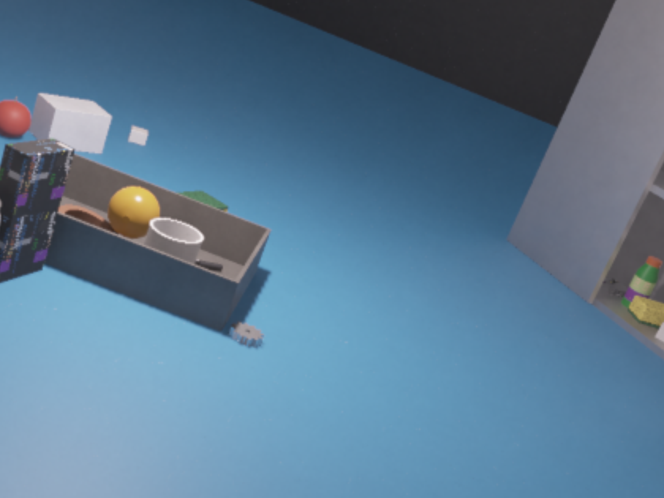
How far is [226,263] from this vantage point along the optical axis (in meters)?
1.541

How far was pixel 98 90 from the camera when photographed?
2.239 m

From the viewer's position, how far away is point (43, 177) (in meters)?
1.201

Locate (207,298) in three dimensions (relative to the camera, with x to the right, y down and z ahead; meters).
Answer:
(-0.166, 0.066, 1.303)

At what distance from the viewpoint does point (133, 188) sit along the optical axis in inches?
55.33

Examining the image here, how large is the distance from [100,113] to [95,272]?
0.574 meters

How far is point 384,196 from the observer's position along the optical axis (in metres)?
2.275

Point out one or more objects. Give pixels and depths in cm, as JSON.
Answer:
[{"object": "box", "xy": [70, 122], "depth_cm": 175.6}]

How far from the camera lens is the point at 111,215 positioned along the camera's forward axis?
139.8cm

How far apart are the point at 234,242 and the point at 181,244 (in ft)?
0.717

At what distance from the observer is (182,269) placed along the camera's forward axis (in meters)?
1.295

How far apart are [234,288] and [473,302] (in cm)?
64.1

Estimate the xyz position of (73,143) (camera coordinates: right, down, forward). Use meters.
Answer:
(-0.472, -0.193, 1.780)

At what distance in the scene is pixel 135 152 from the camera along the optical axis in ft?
6.267

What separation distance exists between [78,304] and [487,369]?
2.127ft
